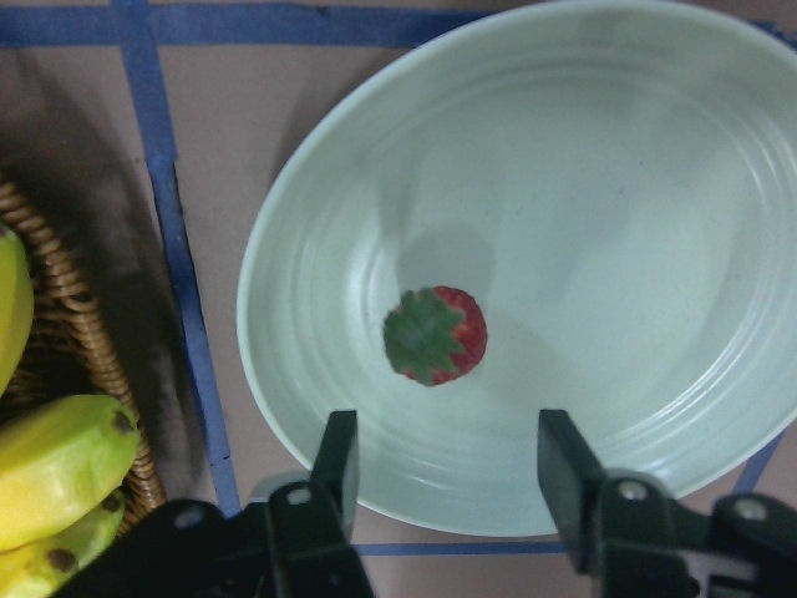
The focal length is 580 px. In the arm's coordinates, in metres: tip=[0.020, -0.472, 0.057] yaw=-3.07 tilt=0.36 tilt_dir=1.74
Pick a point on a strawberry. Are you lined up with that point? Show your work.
Strawberry: at (436, 330)
Spot straight below the gripper: (439, 345)
Gap right in the image ≈ -0.001 m
Gap up in the image ≈ 0.005 m
Image right, in the arm's axes = (cos(yaw), sin(yaw)) = (cos(-3.07), sin(-3.07)) = (-0.997, -0.072)
Image up, in the arm's axes = (-sin(yaw), cos(yaw)) = (0.072, -0.997)
Move = gap right · image right + gap up · image up = -0.001 · (-0.997, -0.072) + 0.005 · (0.072, -0.997) = (0.001, -0.005) m
Target = tip + move = (0.020, -0.472) + (0.001, -0.005) = (0.021, -0.477) m
Distance to move = √(0.001² + (-0.005)²) = 0.005 m
Lined up (within 0.02 m)? 0.005 < 0.02, so yes
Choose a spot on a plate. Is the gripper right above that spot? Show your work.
Plate: at (577, 162)
Spot straight below the gripper: (439, 345)
Gap right in the image ≈ 0.040 m
Gap up in the image ≈ 0.058 m
Image right, in the arm's axes = (cos(yaw), sin(yaw)) = (cos(-3.07), sin(-3.07)) = (-0.997, -0.072)
Image up, in the arm's axes = (-sin(yaw), cos(yaw)) = (0.072, -0.997)
Move = gap right · image right + gap up · image up = 0.040 · (-0.997, -0.072) + 0.058 · (0.072, -0.997) = (-0.036, -0.061) m
Target = tip + move = (0.020, -0.472) + (-0.036, -0.061) = (-0.016, -0.533) m
Distance to move = √((-0.036)² + (-0.061)²) = 0.071 m
Lined up (within 0.02 m)? 0.071 ≥ 0.02, so no
